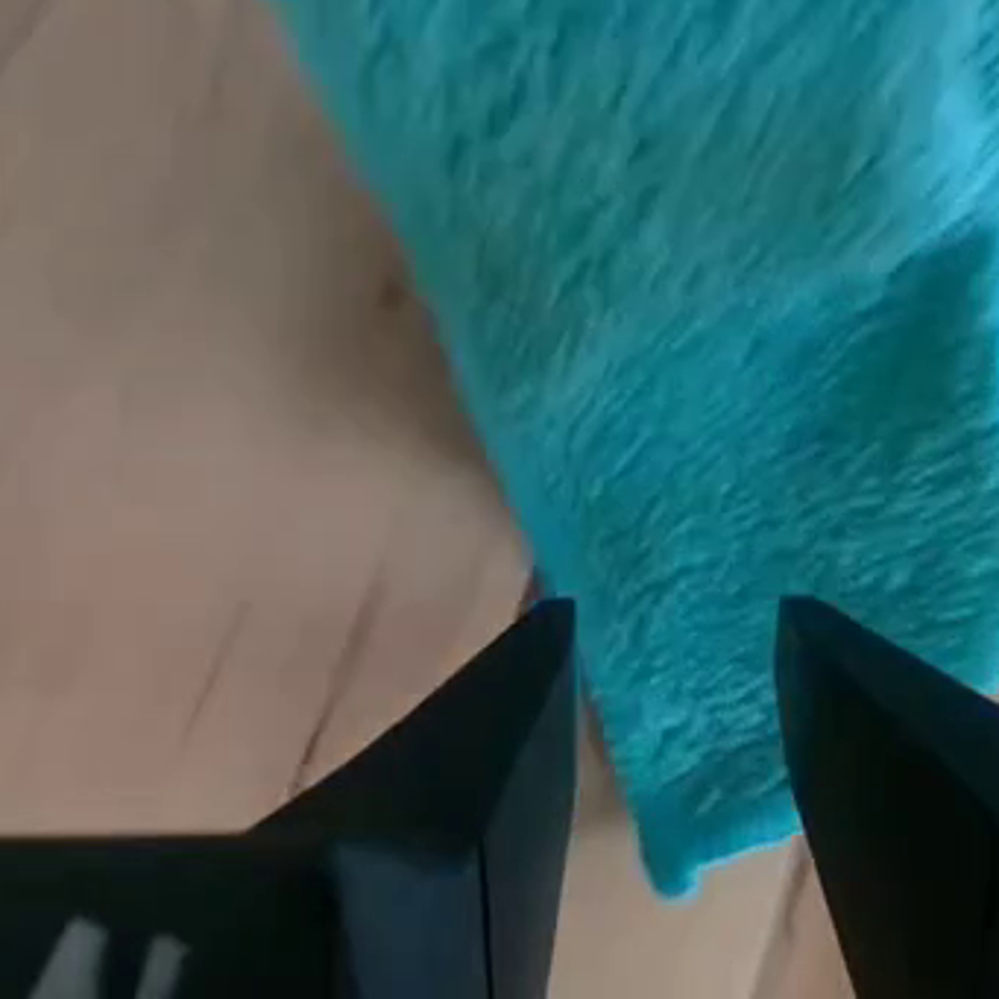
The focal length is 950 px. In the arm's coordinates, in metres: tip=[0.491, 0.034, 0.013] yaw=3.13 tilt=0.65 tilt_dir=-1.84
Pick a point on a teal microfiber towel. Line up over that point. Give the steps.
Teal microfiber towel: at (777, 177)
Spot straight below the gripper: (647, 648)
Offset right in the image ≈ 0.018 m
Offset up in the image ≈ 0.067 m
Image right, in the arm's axes = (cos(yaw), sin(yaw)) = (cos(3.13), sin(3.13)) = (-1.000, 0.012)
Image up, in the arm's axes = (-sin(yaw), cos(yaw)) = (-0.012, -1.000)
Move = offset right × image right + offset up × image up = 0.018 × (-1.000, 0.012) + 0.067 × (-0.012, -1.000) = (-0.019, -0.067) m
Target = tip + move = (0.491, 0.034) + (-0.019, -0.067) = (0.472, -0.033) m
Distance to move = √((-0.019)² + (-0.067)²) = 0.070 m
Lined up before moving (within 0.02 m)? 0.070 ≥ 0.02, so no
